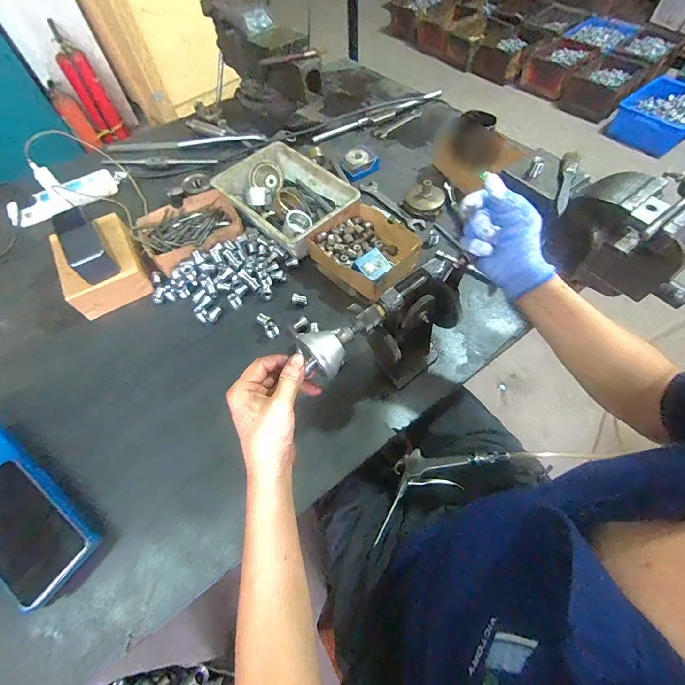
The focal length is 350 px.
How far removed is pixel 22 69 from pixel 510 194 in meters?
2.309

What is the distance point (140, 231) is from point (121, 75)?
185.8 cm

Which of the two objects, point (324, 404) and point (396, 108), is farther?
point (396, 108)

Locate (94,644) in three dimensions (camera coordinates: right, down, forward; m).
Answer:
(-0.267, 0.325, 0.371)

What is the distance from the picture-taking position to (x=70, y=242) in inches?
21.64

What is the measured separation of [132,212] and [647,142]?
2.457 m

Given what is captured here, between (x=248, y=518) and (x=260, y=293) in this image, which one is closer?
(x=248, y=518)

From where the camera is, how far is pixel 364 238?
631 millimetres

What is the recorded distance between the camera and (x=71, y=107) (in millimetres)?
1738

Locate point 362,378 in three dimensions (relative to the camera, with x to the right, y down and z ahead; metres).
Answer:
(0.029, 0.052, 0.504)

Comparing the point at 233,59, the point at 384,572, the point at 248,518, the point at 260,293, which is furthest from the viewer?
the point at 233,59

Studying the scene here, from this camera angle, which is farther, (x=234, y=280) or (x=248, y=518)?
(x=234, y=280)

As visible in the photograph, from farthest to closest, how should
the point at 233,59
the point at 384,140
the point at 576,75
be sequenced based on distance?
the point at 576,75, the point at 233,59, the point at 384,140

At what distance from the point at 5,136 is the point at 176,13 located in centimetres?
98.9

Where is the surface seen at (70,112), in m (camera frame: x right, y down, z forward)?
(-1.377, -1.165, 1.748)

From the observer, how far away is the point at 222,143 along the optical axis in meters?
0.830

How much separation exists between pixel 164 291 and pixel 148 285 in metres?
0.035

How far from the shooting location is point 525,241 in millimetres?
371

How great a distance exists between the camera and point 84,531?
1.311 ft

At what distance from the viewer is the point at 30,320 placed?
2.001ft

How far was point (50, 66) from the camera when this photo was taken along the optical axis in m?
1.607

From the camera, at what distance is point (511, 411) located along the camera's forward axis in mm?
1120

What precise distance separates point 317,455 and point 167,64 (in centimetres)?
209.8
